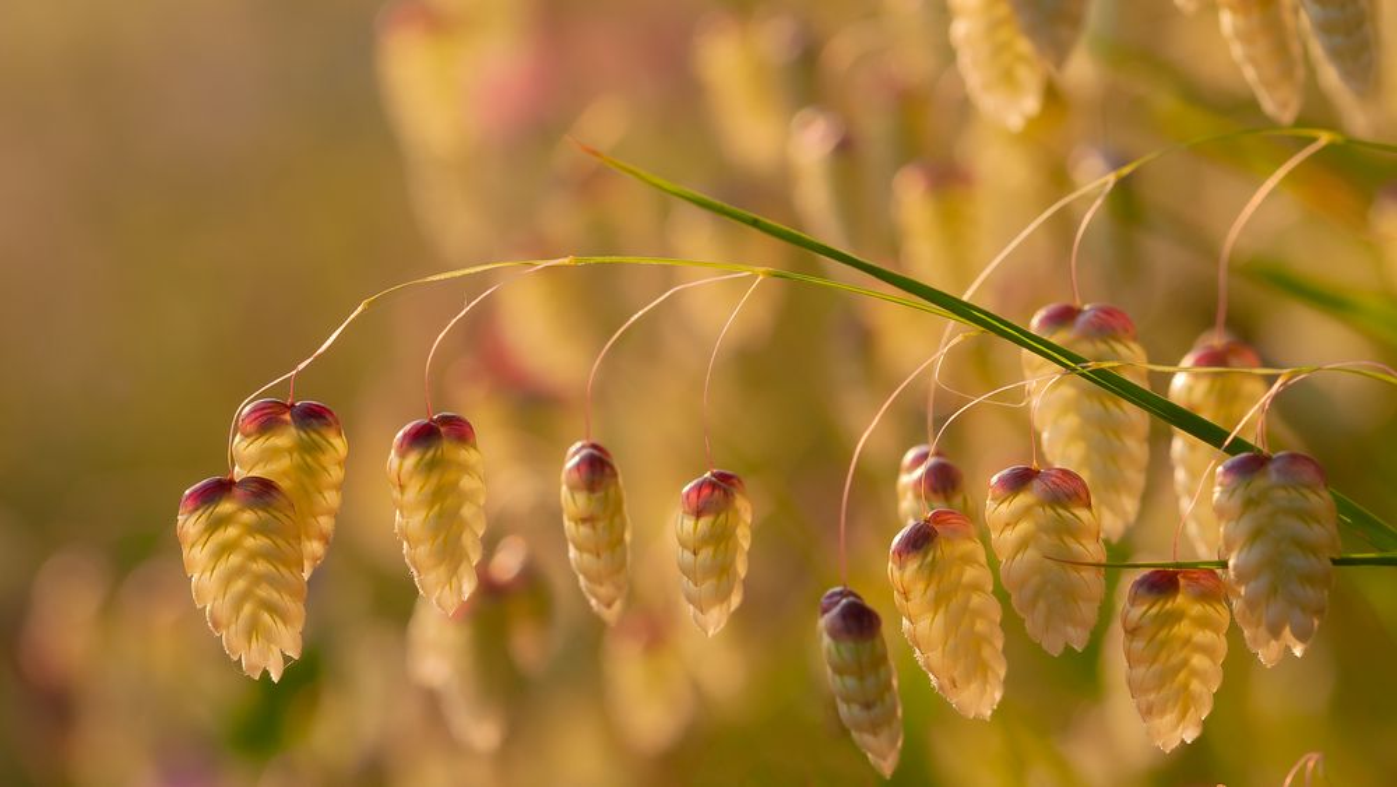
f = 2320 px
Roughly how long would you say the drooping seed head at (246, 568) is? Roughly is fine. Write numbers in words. fifteen millimetres
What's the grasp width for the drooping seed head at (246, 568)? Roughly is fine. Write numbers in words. eight millimetres
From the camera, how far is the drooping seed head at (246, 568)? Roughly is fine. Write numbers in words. one hundred sixty-six millimetres
